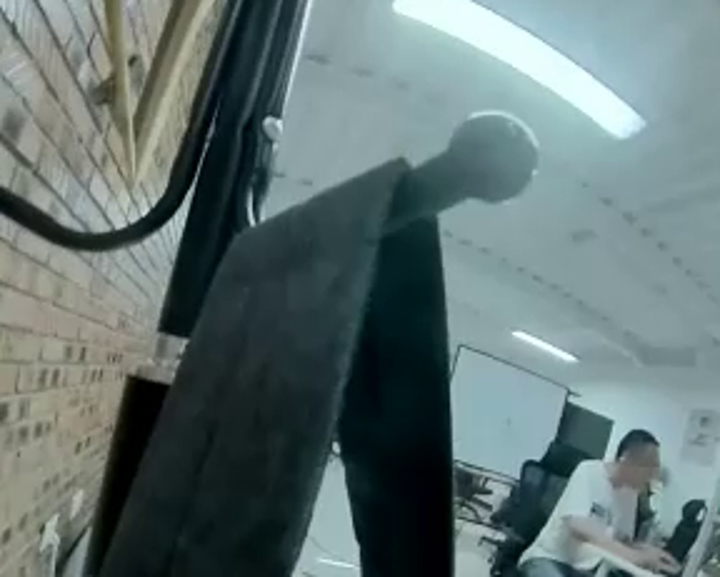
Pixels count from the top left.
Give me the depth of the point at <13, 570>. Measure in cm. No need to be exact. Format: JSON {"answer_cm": 43}
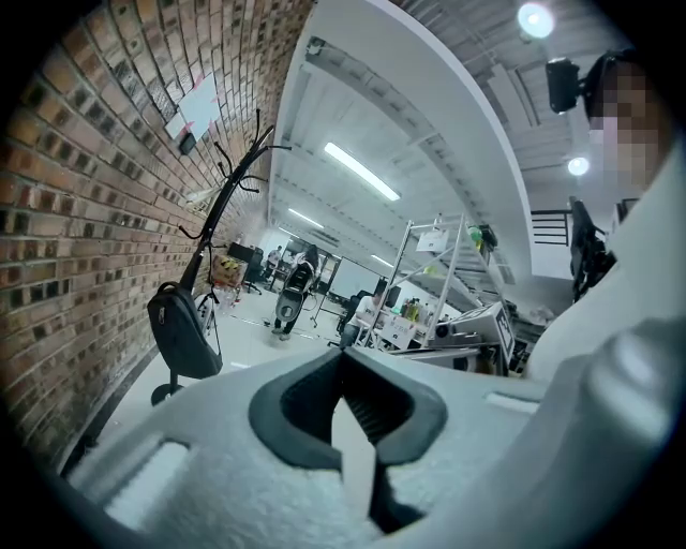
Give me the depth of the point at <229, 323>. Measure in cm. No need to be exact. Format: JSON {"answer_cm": 196}
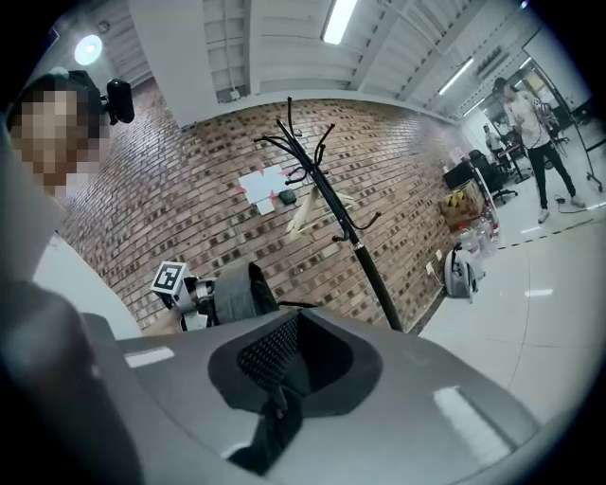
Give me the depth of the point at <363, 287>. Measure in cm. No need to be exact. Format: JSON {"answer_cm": 86}
